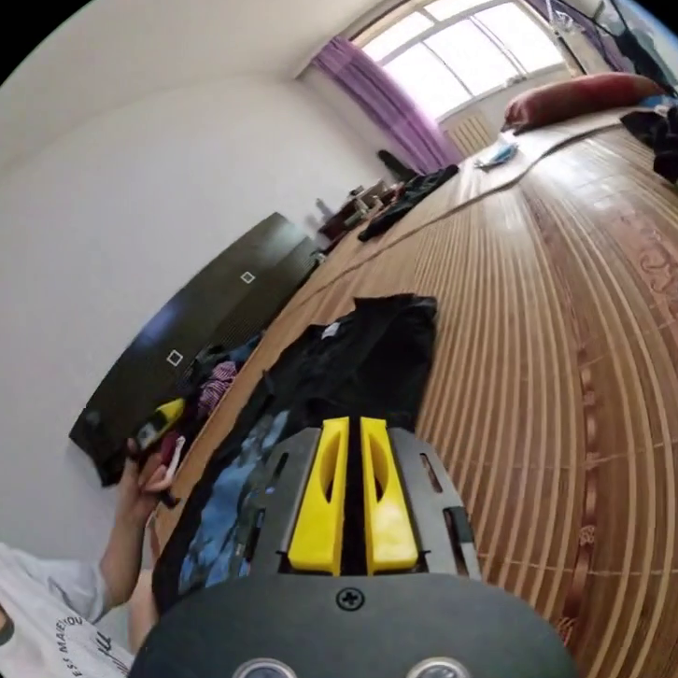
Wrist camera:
Tell me the distance from the viewpoint to pixel (534, 497).
(a) 1643 millimetres
(b) 372 millimetres
(c) 782 millimetres
(d) 177 millimetres
d
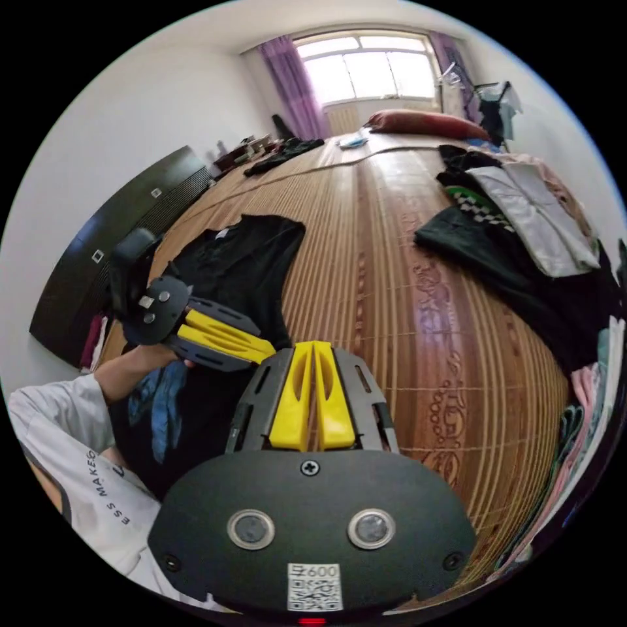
Tell me the distance from the viewpoint to pixel (361, 232).
(a) 194 millimetres
(b) 753 millimetres
(c) 479 millimetres
(d) 305 millimetres
c
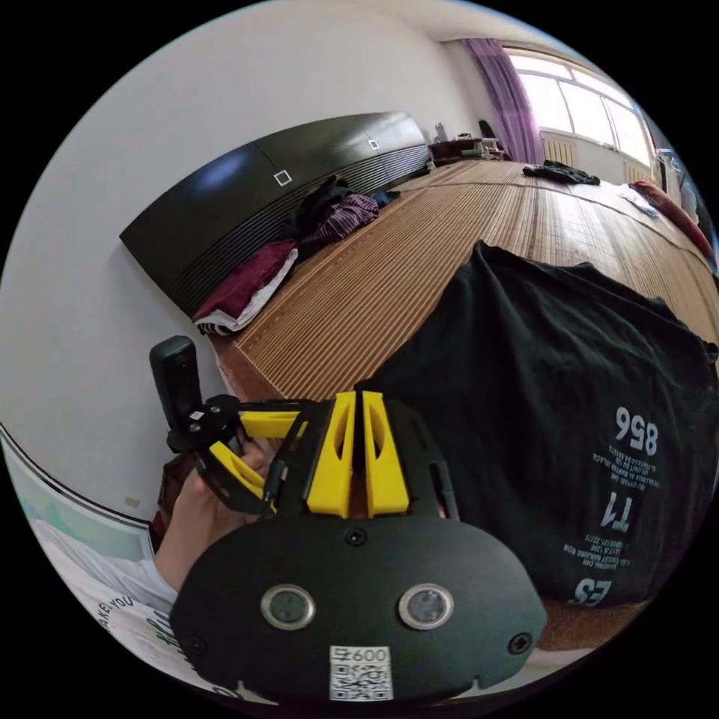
Tell me the distance from the viewpoint to pixel (258, 357).
(a) 1323 millimetres
(b) 668 millimetres
b
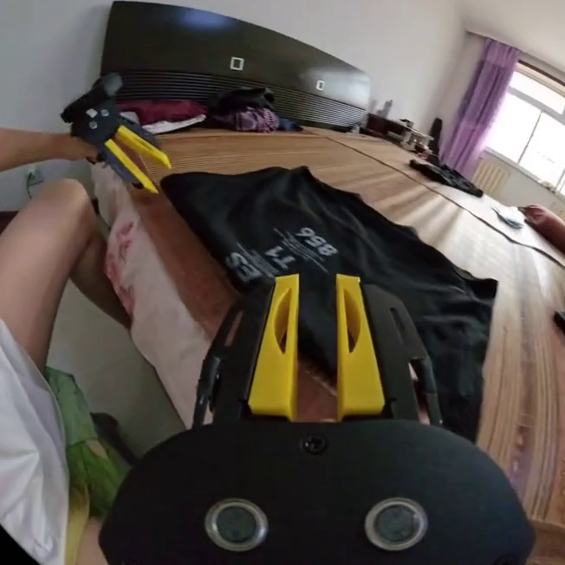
Tell me the distance from the viewpoint to pixel (413, 112).
(a) 3925 millimetres
(b) 8019 millimetres
(c) 11462 millimetres
(d) 5611 millimetres
a
